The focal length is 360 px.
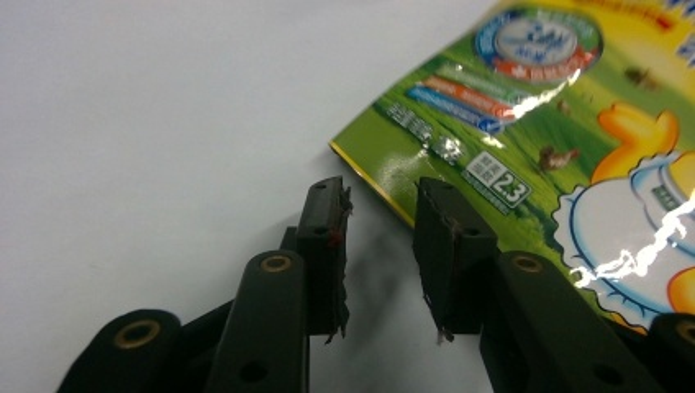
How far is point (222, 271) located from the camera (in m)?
0.12

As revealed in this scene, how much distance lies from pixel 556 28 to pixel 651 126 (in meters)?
0.05

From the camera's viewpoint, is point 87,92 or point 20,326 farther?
point 87,92

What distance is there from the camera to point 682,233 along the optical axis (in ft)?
0.34

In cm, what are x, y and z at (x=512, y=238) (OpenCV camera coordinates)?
(4.4, 1.1, 9.5)

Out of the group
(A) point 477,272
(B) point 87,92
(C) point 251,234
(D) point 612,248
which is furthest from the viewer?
(B) point 87,92

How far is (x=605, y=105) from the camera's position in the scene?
0.12 metres

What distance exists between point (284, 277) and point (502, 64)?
0.11 m

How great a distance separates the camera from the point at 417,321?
11.4 cm

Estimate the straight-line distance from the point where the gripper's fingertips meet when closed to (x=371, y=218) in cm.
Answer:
1.8

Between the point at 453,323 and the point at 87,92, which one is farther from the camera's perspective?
the point at 87,92

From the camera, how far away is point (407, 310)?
116mm

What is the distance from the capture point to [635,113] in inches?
4.63

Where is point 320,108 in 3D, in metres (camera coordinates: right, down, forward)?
(-0.012, -0.039, 0.159)

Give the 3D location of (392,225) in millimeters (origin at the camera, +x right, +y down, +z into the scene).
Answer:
(16, 10, 131)

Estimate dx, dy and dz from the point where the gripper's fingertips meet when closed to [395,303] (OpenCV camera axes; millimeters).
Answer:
(6, 28, 3)

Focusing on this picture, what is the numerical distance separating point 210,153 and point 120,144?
39mm

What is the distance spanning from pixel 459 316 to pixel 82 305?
0.389ft

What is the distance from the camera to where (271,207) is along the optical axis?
0.13 m

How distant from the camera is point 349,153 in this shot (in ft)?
0.39

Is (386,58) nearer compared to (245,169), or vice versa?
(245,169)

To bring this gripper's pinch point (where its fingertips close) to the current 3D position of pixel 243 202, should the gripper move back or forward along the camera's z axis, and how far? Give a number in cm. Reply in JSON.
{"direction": "forward", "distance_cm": 2.1}

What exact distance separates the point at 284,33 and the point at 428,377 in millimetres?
169

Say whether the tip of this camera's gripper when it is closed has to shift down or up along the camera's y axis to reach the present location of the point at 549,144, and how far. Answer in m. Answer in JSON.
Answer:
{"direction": "up", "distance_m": 0.023}

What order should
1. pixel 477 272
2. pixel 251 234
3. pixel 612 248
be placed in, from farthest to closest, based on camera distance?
1. pixel 251 234
2. pixel 612 248
3. pixel 477 272

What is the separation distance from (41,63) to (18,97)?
0.02 m

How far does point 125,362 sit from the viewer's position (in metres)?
0.05
